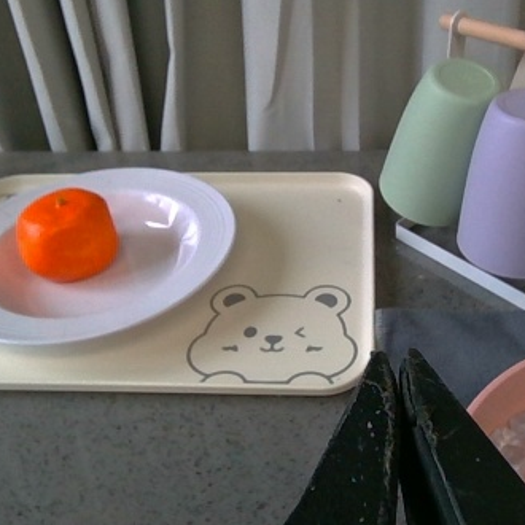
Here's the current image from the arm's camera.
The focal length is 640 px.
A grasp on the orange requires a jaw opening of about 2.7 inches.
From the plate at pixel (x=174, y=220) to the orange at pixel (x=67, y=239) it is 4.0 inches.
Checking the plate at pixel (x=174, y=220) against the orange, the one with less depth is the orange.
